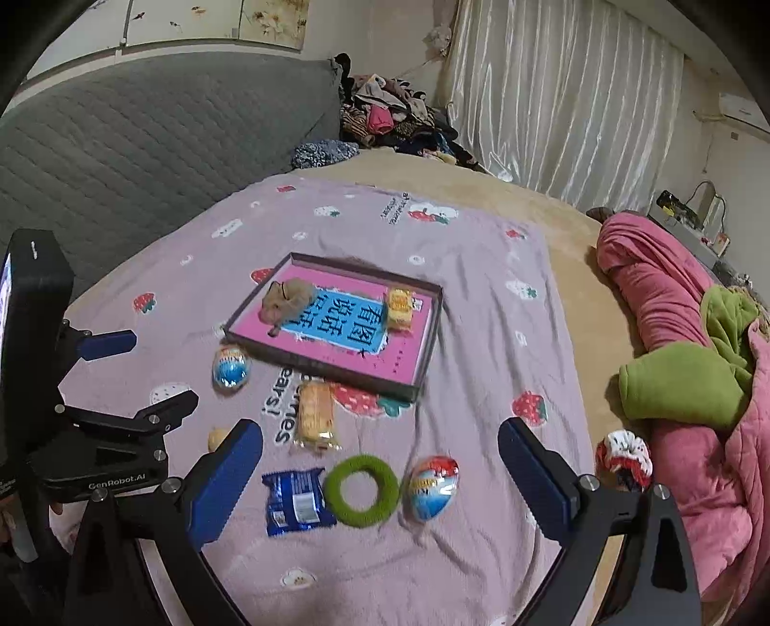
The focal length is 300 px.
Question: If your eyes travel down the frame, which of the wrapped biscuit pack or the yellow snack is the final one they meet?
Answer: the wrapped biscuit pack

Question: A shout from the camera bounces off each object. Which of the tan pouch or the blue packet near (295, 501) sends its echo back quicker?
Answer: the blue packet

